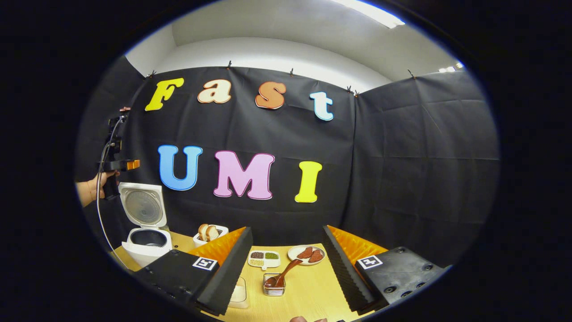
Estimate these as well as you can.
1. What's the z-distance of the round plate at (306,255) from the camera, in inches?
Roughly 23.8 in.
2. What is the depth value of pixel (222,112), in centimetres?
Roughly 80.7 cm.
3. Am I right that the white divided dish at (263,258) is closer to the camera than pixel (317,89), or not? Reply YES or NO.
YES.
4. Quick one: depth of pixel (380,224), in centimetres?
Roughly 69.1 cm.
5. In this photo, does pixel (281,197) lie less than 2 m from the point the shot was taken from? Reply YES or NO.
YES.
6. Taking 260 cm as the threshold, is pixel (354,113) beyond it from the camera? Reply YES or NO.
NO.
